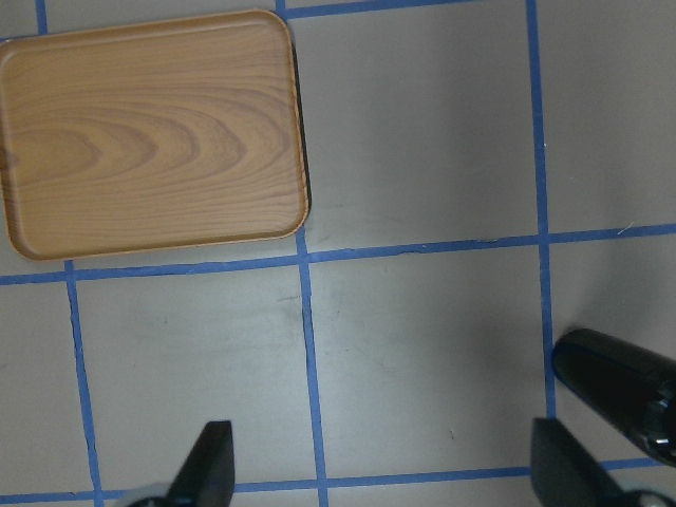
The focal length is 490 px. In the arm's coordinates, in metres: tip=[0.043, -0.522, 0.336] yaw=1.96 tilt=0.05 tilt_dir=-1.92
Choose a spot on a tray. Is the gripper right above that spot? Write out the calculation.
Tray: pixel (151, 134)
Going straight down, the gripper lands at: (366, 288)
Gap right in the image ≈ -0.215 m
Gap up in the image ≈ 0.157 m
Image right, in the arm's axes = (cos(yaw), sin(yaw)) = (cos(1.96), sin(1.96)) = (-0.379, 0.925)
Image up, in the arm's axes = (-sin(yaw), cos(yaw)) = (-0.925, -0.379)
Move = gap right × image right + gap up × image up = -0.215 × (-0.379, 0.925) + 0.157 × (-0.925, -0.379) = (-0.064, -0.258) m
New position = tip + move = (0.043, -0.522) + (-0.064, -0.258) = (-0.021, -0.780) m
Distance to move = √((-0.064)² + (-0.258)²) = 0.266 m
Lined up (within 0.02 m)? 0.266 ≥ 0.02, so no
